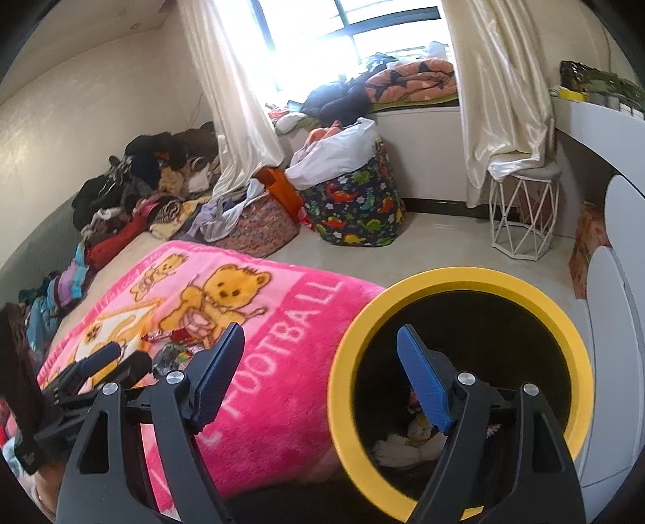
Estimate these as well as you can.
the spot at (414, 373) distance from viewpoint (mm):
90
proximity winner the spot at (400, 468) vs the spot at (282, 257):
spot at (400, 468)
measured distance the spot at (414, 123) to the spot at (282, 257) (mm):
1082
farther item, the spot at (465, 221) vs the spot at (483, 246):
spot at (465, 221)
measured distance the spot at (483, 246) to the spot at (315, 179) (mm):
882
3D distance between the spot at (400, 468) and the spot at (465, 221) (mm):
1319
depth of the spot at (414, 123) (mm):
1093
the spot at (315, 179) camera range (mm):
1081
